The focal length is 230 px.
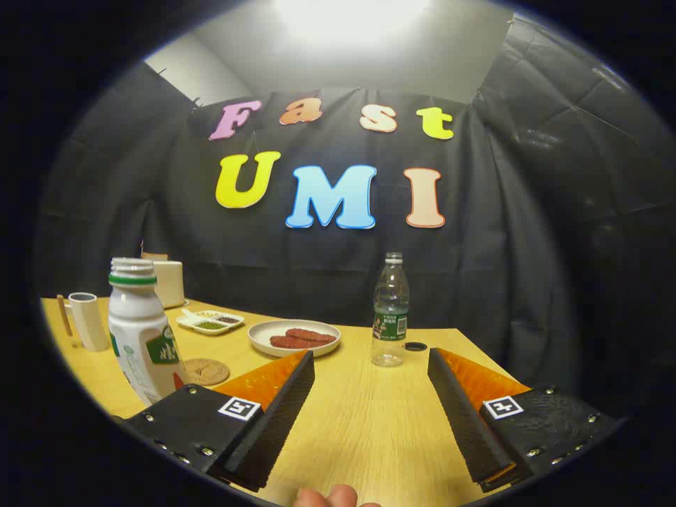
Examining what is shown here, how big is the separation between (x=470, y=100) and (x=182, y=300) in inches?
75.73

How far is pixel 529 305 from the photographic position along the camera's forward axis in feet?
1.86

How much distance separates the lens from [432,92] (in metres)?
0.99

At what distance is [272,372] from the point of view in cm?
11.4

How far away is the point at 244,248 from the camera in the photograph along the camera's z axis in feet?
3.29

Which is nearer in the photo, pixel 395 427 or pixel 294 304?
pixel 395 427

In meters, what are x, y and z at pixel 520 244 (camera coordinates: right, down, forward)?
(0.664, -0.046, 0.660)

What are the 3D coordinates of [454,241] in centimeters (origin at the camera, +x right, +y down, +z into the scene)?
(47.5, -6.3, 86.3)

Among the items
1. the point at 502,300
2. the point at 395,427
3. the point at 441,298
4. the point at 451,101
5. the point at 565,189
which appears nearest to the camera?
the point at 395,427

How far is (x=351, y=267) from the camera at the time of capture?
91.0 cm

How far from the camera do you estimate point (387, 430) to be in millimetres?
180

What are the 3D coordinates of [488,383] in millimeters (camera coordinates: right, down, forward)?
(72, 75, 79)

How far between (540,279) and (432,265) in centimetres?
43.6

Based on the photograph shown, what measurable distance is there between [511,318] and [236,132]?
1787 millimetres

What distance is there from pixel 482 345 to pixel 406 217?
2.207 feet

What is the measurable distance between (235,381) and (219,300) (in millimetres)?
1060

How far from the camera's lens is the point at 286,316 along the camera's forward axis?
3.041 feet

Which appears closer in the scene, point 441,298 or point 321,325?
point 321,325

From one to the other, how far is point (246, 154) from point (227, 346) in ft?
3.69

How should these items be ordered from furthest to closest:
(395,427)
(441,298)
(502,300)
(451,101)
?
(451,101)
(441,298)
(502,300)
(395,427)

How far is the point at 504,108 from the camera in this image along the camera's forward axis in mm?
654

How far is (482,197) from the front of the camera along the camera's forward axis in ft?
2.73
